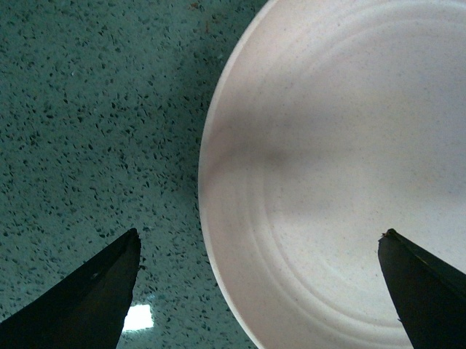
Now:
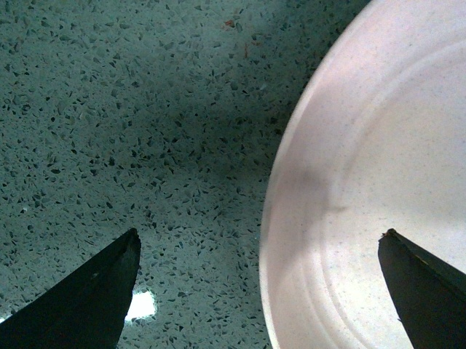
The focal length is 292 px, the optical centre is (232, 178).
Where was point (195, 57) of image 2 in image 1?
[166, 30]
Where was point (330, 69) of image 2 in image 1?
[259, 33]
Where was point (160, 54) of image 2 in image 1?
[138, 27]
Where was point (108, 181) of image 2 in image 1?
[91, 127]
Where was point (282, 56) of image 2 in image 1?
[236, 32]
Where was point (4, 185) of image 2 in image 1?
[8, 125]
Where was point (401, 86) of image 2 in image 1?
[333, 59]
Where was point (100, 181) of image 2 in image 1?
[84, 126]
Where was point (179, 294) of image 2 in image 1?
[143, 227]
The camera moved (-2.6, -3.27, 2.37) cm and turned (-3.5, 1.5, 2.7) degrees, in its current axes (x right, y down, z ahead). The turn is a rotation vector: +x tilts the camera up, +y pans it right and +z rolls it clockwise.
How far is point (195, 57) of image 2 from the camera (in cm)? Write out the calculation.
Match in image 1: (166, 30)
Lens distortion: small
With the camera's turn undone = (166, 30) rotated by (3.5, -1.5, -2.7) degrees = (148, 9)
Disparity in y = 9 - 57 = -48 px
Pixels from centre = 9 - 178 = -169 px
Depth = (focal length · move down - pixels from centre · move ahead) / disparity = (292 · (-3.27) - (-169) · 2.37) / (-48) = (-954.84 - (-400.53)) / (-48) = -554.31 / (-48) = 11.5 cm
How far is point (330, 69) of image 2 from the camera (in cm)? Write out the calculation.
Match in image 1: (259, 33)
Lens distortion: small
With the camera's turn undone = (259, 33) rotated by (3.5, -1.5, -2.7) degrees = (245, 9)
Disparity in x = 245 - 330 = -85 px
Pixels from centre = 245 - 232 = 13 px
Depth = (focal length · move right - pixels from centre · move ahead) / disparity = (292 · (-2.6) - 13 · 2.37) / (-85) = (-759.2 - 30.81) / (-85) = -790.01 / (-85) = 9.3 cm
